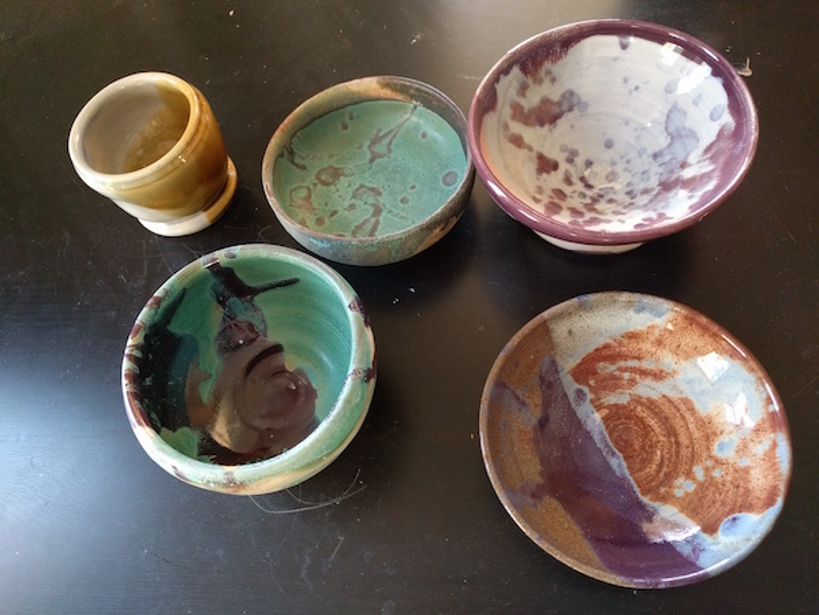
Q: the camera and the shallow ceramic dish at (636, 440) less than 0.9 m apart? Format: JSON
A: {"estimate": true}
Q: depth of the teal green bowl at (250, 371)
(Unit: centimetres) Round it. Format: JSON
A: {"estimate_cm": 52}
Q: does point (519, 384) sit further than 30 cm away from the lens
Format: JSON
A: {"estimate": true}
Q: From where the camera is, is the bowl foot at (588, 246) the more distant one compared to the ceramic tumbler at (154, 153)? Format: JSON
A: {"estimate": false}
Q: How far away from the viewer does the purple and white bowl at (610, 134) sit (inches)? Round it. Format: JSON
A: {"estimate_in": 22}
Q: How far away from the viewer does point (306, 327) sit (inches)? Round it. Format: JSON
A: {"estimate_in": 20}
